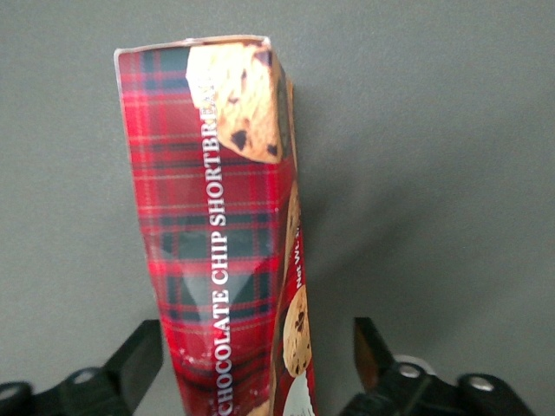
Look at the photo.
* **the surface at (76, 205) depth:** 17.9cm
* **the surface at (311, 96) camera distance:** 16.7cm
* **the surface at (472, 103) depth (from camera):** 16.6cm
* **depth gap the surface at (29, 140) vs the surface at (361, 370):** 4.0cm
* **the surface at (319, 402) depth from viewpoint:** 19.9cm
